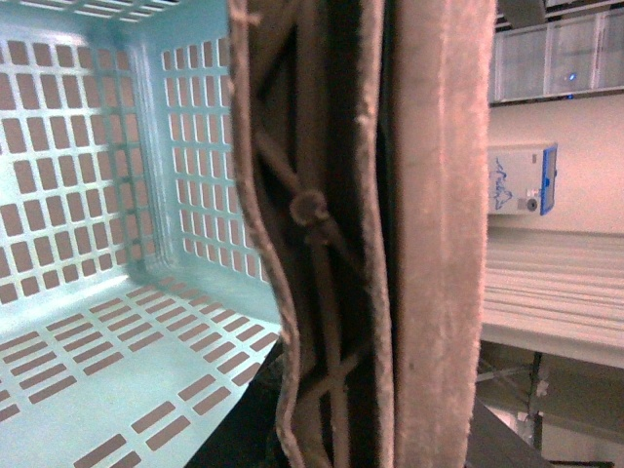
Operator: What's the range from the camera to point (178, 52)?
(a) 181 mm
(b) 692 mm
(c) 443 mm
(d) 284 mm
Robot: (d) 284 mm
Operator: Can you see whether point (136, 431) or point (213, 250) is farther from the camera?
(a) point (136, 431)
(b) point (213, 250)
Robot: (b) point (213, 250)
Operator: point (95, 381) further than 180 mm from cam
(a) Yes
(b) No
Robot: (a) Yes
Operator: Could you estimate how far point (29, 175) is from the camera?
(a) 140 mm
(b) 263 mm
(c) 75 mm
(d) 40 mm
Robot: (b) 263 mm
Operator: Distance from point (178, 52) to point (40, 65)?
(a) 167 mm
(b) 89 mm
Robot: (b) 89 mm
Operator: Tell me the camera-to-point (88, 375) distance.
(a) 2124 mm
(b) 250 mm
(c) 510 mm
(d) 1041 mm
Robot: (b) 250 mm
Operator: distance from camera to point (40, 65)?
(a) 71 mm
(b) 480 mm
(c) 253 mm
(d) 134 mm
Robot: (c) 253 mm
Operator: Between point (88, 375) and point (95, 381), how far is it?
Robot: 8 mm
